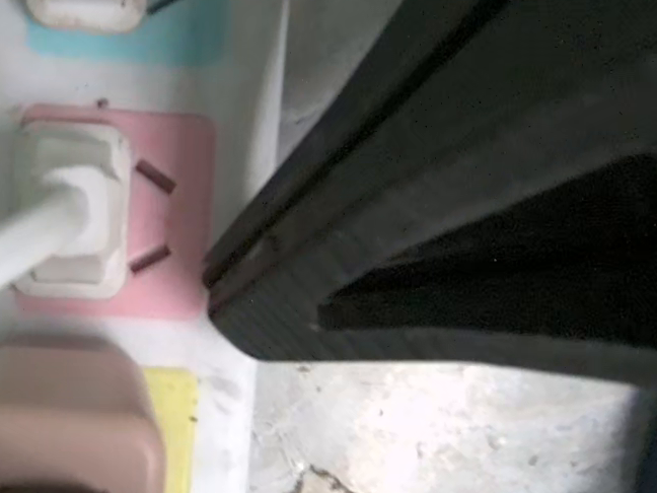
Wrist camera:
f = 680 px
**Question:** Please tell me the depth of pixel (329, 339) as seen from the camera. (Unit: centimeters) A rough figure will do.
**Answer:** Approx. 11 cm

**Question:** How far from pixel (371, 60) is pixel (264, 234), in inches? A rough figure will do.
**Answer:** Approx. 1 in

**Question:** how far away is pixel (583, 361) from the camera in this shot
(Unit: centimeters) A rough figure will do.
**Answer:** Approx. 11 cm

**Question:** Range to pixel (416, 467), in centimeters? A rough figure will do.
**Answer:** Approx. 17 cm

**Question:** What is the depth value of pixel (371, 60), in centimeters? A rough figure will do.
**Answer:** Approx. 10 cm

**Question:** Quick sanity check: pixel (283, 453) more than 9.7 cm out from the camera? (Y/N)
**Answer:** Y

